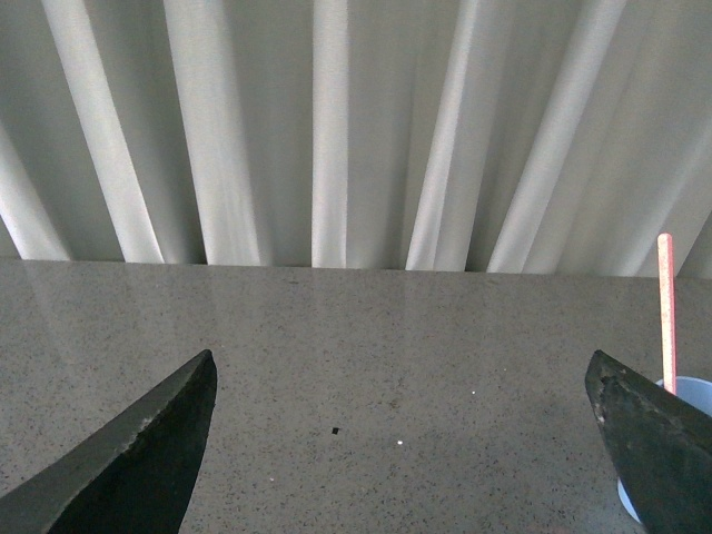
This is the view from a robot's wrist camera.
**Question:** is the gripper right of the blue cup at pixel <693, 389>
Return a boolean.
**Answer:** false

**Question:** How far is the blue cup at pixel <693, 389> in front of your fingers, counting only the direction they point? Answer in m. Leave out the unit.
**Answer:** 0.159

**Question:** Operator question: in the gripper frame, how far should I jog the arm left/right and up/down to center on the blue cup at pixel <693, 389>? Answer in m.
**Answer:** right 0.239, down 0.166

